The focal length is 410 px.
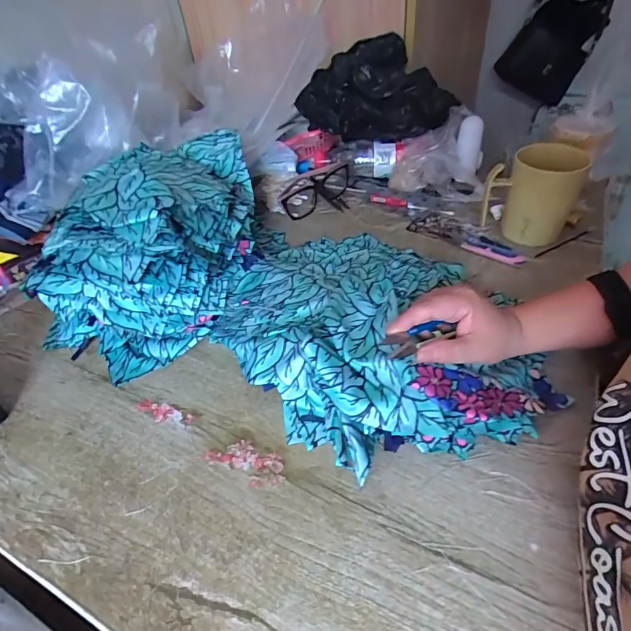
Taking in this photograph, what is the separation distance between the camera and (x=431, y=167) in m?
0.64

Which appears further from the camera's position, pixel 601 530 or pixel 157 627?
pixel 157 627

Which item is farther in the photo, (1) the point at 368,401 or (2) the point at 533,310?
(2) the point at 533,310

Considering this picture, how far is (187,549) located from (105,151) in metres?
0.52

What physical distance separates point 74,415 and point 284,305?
0.24 m

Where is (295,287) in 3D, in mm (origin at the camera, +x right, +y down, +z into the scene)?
(-23, -31, 461)

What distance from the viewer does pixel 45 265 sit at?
404 mm

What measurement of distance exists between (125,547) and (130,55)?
613 mm

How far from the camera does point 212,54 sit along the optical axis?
770 millimetres

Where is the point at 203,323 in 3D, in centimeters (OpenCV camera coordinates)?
(-12.5, 0.9, 46.2)

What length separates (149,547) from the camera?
1.047 feet

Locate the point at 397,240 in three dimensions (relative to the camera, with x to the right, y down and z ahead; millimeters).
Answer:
(117, -107, 593)

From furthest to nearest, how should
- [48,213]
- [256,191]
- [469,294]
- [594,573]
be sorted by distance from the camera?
[256,191] → [48,213] → [469,294] → [594,573]

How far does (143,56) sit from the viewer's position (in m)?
0.58

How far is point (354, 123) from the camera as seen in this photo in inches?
26.74

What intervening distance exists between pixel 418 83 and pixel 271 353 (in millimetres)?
495

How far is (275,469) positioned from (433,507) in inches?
5.20

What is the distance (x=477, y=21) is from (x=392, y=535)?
1.19m

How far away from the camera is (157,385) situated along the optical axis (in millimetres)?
431

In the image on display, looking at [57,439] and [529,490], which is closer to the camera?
[529,490]

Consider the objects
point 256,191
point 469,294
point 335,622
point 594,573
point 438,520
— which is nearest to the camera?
point 594,573

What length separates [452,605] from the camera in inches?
11.02

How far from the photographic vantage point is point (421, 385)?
1.136 ft
